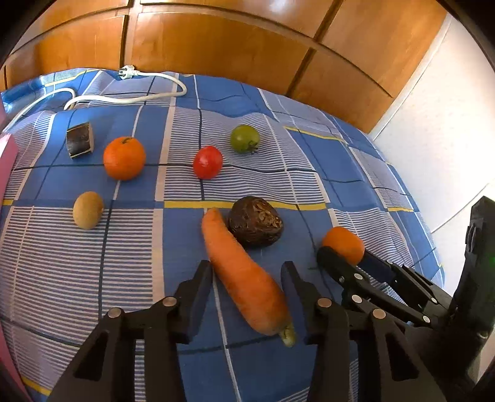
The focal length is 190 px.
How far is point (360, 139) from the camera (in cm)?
39.6
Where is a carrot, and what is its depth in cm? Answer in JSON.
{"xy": [243, 278], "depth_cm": 10.6}
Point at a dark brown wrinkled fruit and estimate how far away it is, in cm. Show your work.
Position in the image: (256, 221)
Edge pixels: (236, 201), (272, 244)
Span in pixels = sqrt((272 - 236)**2 + (244 - 201)**2) = 56 px
Actual span ~ 4.1 cm
Distance from the camera = focal length * actual span / span in pixels = 190 * 4.1 / 56 = 13.9 cm
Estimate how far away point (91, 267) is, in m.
0.092
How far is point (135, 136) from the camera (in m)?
0.159
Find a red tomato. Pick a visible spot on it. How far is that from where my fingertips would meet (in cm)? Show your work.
Where the fingertips would meet: at (245, 264), depth ~ 13.1 cm
Red tomato: at (208, 162), depth ~ 15.0 cm
Ahead = object depth - fingertip depth = 15.0 - 13.1 = 1.9 cm
Right of the fingertips ~ -3.1 cm
Down from the fingertips ~ -7.9 cm
Total distance = sqrt(ahead**2 + right**2 + down**2) = sqrt(1.9**2 + (-3.1)**2 + (-7.9)**2) = 8.7 cm
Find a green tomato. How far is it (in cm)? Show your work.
Position in the image: (244, 138)
Edge pixels: (229, 138), (260, 138)
Span in pixels = 260 - 229 = 31 px
Actual span ~ 3.3 cm
Distance from the camera = focal length * actual span / span in pixels = 190 * 3.3 / 31 = 20.2 cm
